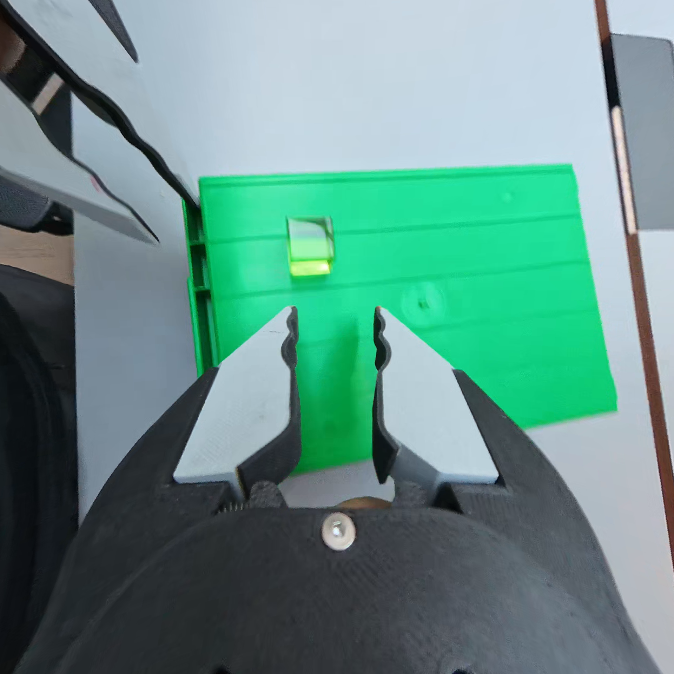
Camera-to-surface at 637,597 range, in centimeters? Leave out the unit. 30.2
Report the depth value at the surface at 109,498. Give it in centimeters. Leave out the unit. 5.8
Okay, the surface at 284,392 versus the surface at 363,428: which one's closer to the camera? surface at 284,392
Find which of the surface at 77,443 and the surface at 449,120 lies farther from the camera. surface at 449,120
Under 3.5 cm from the camera, the surface at 375,445? (Y/N) N
If you measured straight from the surface at 449,120 to the surface at 363,428 with a ruler, what would you get, in centimeters? Leave out the unit. 34.4
